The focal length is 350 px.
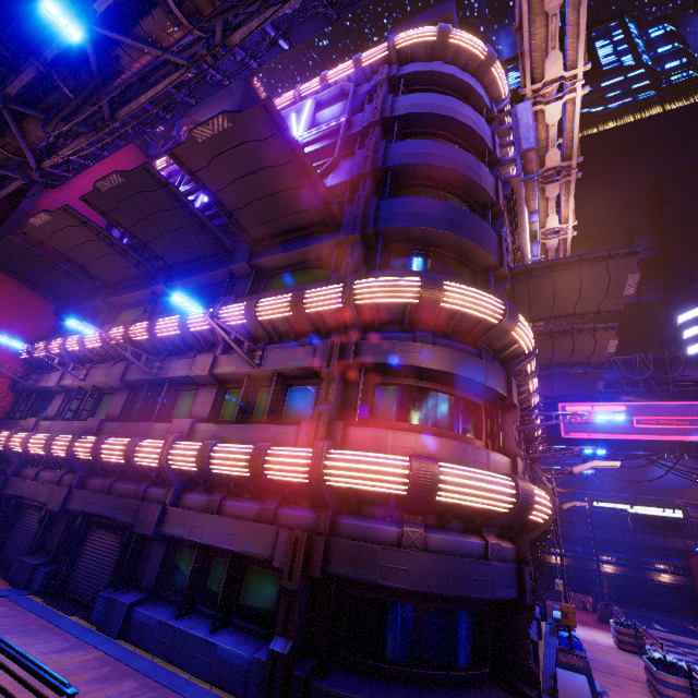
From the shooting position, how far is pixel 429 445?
794 centimetres

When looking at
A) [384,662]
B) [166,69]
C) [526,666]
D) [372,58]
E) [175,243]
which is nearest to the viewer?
[384,662]

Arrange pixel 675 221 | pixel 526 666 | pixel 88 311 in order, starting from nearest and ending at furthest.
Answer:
pixel 526 666, pixel 88 311, pixel 675 221

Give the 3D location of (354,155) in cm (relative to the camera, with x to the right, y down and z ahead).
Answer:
(24, -775, 1398)

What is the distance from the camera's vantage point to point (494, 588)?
7.24 meters

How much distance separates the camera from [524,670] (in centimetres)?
757

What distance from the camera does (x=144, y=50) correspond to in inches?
383

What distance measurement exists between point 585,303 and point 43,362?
26.0 metres

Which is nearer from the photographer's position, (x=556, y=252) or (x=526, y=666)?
(x=526, y=666)

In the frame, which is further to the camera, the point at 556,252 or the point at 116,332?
the point at 556,252

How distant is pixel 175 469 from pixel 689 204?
313 feet

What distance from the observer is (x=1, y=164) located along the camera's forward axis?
14.2 metres

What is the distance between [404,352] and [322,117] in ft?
46.9

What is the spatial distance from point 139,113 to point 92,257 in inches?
274

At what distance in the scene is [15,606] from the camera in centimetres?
948

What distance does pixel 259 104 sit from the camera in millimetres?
9023

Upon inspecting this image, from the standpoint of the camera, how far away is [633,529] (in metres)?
40.1

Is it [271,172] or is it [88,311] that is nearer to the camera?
[271,172]

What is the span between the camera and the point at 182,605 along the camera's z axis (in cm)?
838

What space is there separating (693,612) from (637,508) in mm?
25576

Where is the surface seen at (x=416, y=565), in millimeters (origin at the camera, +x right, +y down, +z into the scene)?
(1325, 4277, 6895)

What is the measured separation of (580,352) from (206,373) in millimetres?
17724

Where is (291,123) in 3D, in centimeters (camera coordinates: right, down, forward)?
(-288, -1131, 1753)
